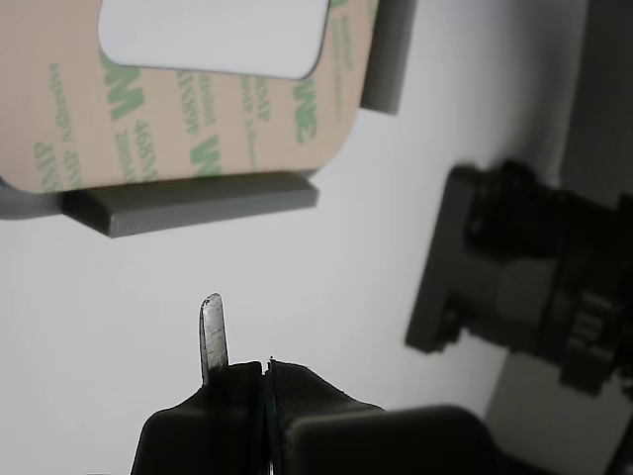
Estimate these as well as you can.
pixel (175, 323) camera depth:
304 mm
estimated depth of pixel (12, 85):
134 mm
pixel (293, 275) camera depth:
380 mm
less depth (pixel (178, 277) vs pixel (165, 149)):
Pixel (165, 149)
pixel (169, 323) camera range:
300 mm
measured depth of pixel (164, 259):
286 mm
